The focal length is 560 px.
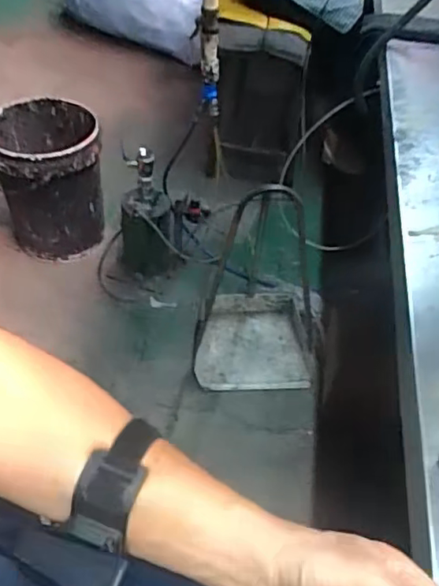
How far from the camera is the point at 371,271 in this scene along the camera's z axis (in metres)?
1.91

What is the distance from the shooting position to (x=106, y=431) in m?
0.34

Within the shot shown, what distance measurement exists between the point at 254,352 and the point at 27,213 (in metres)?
0.85

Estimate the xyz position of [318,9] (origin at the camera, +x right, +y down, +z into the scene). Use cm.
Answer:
(31.0, -87.6, 188.1)

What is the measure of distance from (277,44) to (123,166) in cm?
73.0

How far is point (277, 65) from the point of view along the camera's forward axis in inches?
80.15

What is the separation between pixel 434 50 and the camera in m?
1.26

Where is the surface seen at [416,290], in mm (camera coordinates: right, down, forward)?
(256, 1, 733)

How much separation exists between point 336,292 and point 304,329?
38.5 cm

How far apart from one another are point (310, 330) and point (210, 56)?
78.0 cm

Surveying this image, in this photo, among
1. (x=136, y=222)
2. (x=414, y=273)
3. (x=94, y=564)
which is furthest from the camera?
(x=136, y=222)

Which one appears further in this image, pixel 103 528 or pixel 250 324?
pixel 250 324

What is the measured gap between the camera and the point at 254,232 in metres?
1.95

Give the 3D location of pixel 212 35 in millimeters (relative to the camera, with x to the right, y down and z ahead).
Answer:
(-17, -592, 1391)

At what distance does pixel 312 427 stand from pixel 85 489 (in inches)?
46.73

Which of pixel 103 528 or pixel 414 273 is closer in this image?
pixel 103 528

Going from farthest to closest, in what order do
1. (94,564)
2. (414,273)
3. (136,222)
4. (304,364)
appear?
(136,222), (304,364), (414,273), (94,564)

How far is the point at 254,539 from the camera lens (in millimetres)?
313

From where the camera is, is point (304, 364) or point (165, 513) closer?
point (165, 513)

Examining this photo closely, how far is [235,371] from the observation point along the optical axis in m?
1.59

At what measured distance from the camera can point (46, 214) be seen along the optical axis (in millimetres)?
1798

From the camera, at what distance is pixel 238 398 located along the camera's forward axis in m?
1.53

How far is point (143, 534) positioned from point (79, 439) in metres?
0.07
